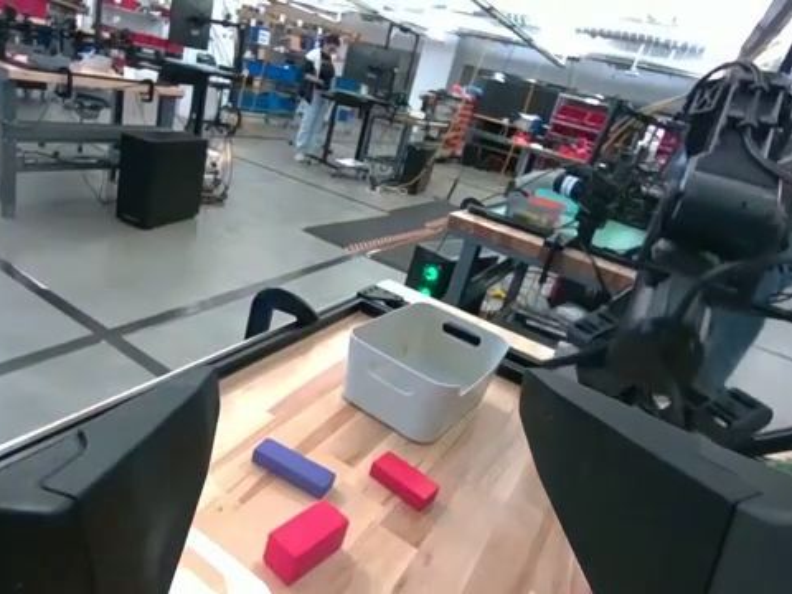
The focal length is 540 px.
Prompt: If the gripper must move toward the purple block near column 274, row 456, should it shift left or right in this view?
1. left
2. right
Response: 1

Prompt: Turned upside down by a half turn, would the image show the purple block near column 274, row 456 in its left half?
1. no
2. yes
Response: 1

